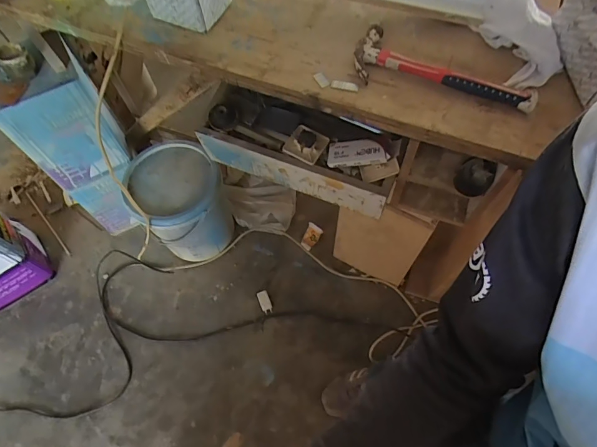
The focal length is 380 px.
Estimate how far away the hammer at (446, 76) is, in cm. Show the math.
Edge pixels: (358, 43), (529, 113)
True size across the line of sight ≈ 33.3 cm
Apparent size = √((529 − 358)² + (113 − 43)²) = 185 px
Depth = focal length × true size ÷ apparent size = 380 × 33.3 ÷ 185 = 68.4 cm
